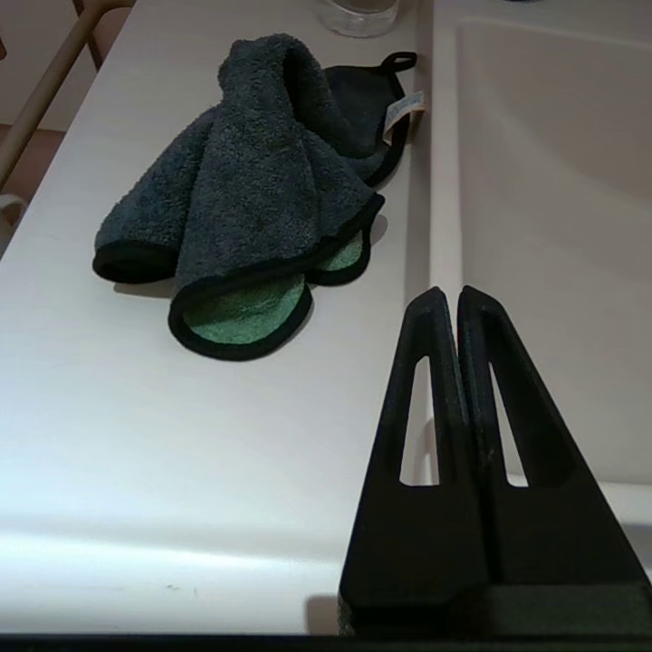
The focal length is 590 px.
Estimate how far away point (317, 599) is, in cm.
24.6
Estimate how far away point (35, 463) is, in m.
0.268
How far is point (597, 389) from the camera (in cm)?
36.0
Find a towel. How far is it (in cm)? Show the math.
Pixel: (244, 215)
Edges: (194, 122), (369, 251)
Span in pixels = sqrt((369 - 194)^2 + (251 - 122)^2) = 217 px
Physical span: about 11.7 cm
Depth = focal length * physical span / span in pixels = 590 * 11.7 / 217 = 31.8 cm
